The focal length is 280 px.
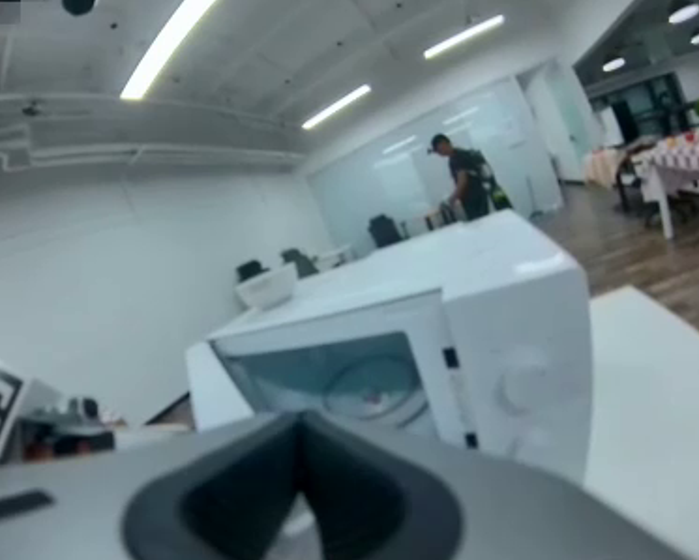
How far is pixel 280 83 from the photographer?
4196 millimetres

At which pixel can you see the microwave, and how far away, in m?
(443, 351), 0.247 m

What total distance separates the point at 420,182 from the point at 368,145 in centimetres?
124.3

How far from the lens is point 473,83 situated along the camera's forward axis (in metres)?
4.178

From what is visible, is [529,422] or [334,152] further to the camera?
[334,152]

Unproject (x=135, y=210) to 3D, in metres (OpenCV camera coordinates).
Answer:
(-2.528, -0.840, 2.727)

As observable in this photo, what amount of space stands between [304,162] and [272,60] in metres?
2.413

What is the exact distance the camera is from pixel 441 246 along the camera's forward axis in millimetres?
396

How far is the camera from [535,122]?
399.5cm

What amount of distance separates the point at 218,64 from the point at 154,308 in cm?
332.7

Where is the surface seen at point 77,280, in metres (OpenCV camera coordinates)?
(-2.657, 0.015, 2.019)

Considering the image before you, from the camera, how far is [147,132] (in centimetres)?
274.1

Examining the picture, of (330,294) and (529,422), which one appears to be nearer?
(529,422)

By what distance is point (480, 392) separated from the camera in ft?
0.684

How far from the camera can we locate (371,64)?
454.8 centimetres

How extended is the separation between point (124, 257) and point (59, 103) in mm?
1824

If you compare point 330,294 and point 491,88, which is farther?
point 491,88

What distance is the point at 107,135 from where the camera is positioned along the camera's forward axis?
2288 mm
